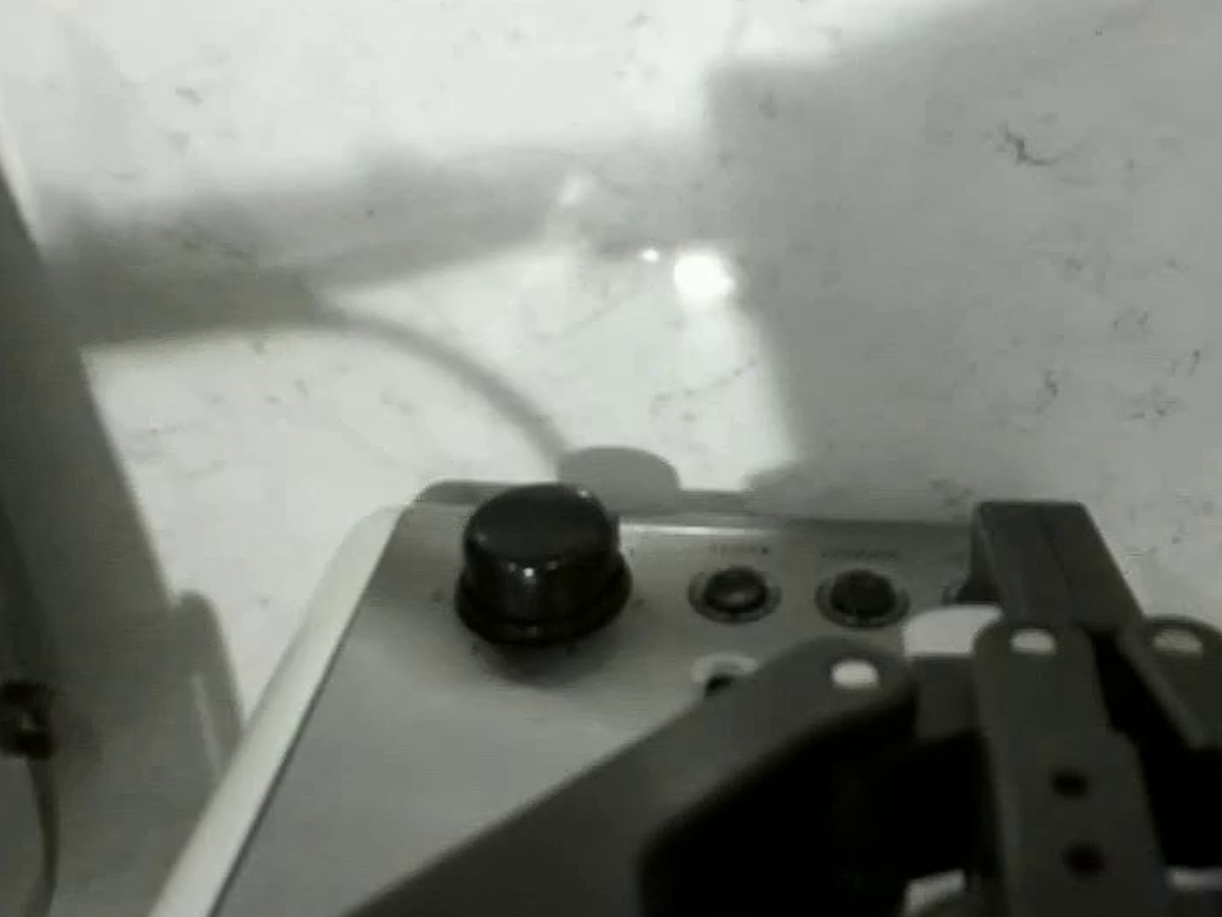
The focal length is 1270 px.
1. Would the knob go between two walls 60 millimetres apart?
yes
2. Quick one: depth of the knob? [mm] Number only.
206
